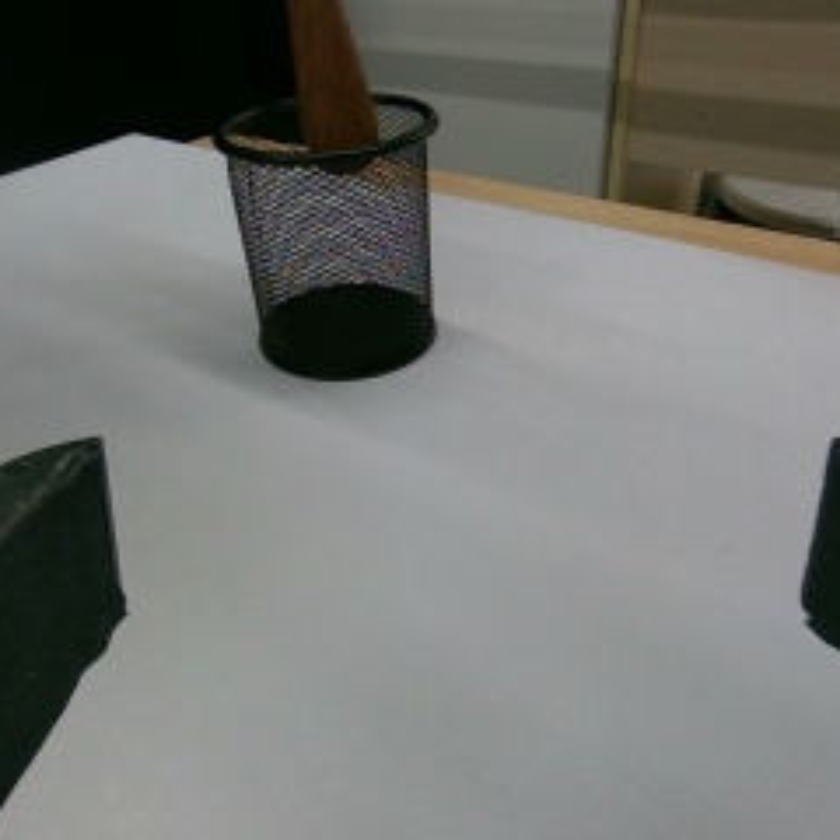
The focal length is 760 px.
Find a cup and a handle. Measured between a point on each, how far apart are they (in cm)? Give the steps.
Cup: at (337, 239), depth: about 29.4 cm
Handle: at (330, 68), depth: about 30.6 cm
Difference across the image: about 7.2 cm
Depth difference = 30.6 - 29.4 = 1.2 cm
Distance = sqrt(difference across the image^2 + depth difference^2) = sqrt(7.2^2 + 1.2^2) = 7.3 cm
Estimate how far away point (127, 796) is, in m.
0.18
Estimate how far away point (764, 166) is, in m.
1.36
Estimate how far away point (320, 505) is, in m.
0.26
